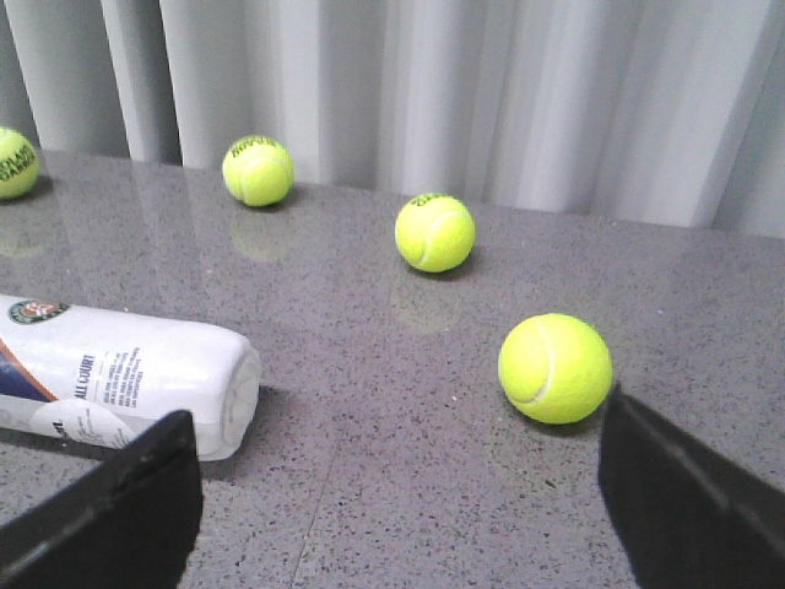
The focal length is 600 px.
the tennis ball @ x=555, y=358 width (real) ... 6.5 cm
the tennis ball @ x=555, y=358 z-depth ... 34.8 cm
